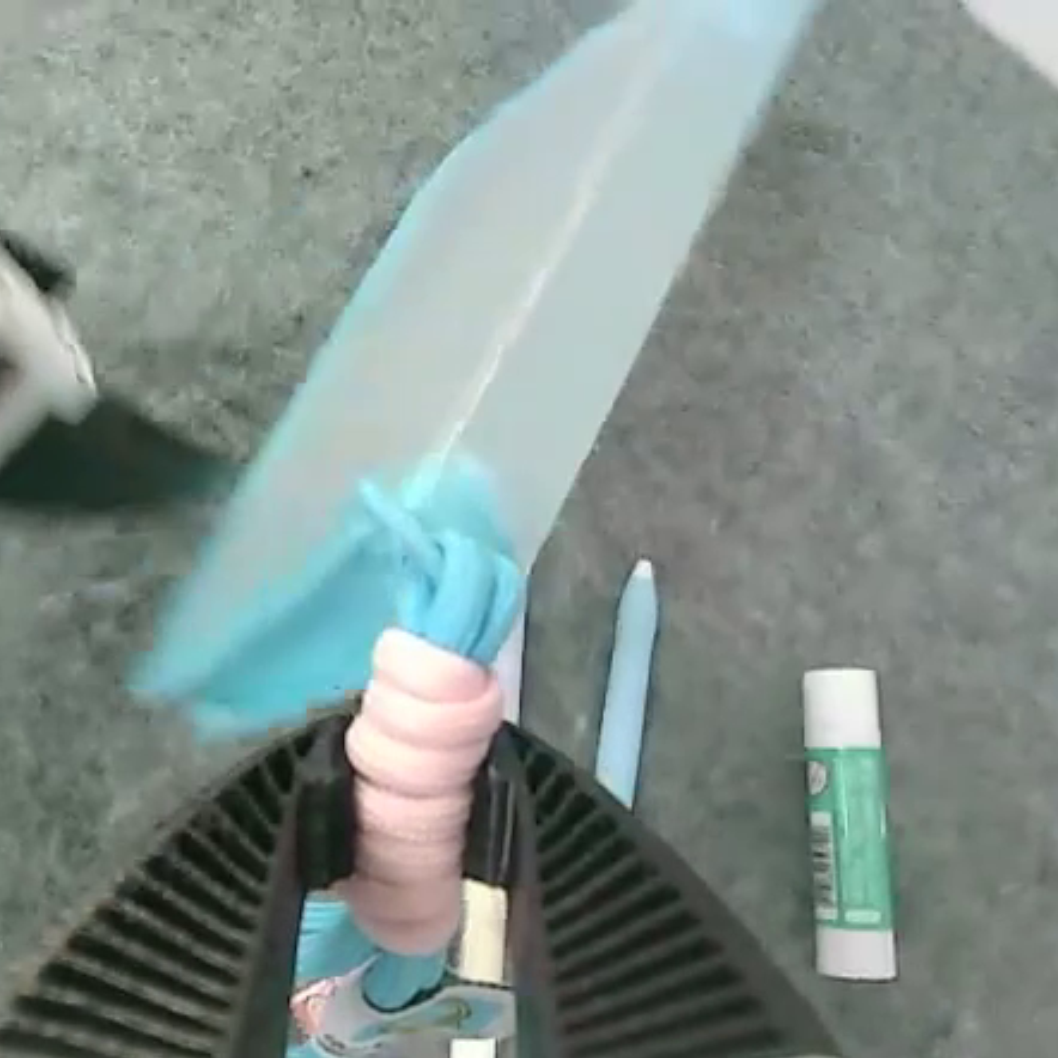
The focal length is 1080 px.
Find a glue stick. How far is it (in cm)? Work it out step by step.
Pixel: (848, 824)
Endpoints: (839, 669), (857, 980)
Size in pixels = √((857 - 839)² + (980 - 669)²) = 312 px
Real size ≈ 8.1 cm
Depth = focal length × real size / size in pixels = 1080 × 8.1 / 312 = 28.0 cm
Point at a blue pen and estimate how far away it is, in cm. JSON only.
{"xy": [625, 683], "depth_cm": 29.6}
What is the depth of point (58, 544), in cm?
28.5
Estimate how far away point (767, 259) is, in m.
0.350
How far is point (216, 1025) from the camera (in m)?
0.084
